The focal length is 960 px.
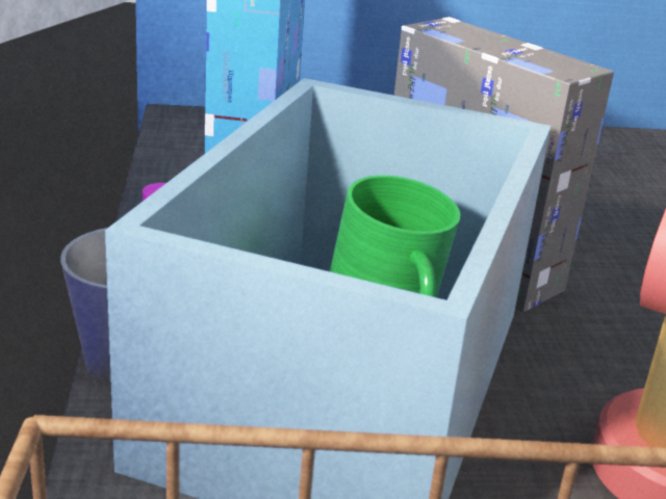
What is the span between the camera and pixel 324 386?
1.691ft

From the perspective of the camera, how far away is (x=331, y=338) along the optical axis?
19.69 inches

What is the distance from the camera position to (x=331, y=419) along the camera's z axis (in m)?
0.52

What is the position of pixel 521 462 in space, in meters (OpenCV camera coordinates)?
(0.126, 0.142, 0.637)

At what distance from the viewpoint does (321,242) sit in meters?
0.82

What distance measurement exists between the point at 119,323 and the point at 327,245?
11.79 inches

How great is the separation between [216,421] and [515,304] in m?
0.33

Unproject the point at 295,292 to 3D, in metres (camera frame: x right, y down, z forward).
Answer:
(-0.020, 0.022, 0.495)

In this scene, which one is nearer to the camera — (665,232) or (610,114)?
(665,232)

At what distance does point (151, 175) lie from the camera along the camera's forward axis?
3.248ft

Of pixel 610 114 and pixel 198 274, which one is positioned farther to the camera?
pixel 610 114

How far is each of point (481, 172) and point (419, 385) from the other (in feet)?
0.95

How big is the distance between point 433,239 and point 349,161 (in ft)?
0.51

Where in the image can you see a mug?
[392,246]

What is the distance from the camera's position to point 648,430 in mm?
605

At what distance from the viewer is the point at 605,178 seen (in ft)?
3.54

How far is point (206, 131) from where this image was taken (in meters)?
0.76
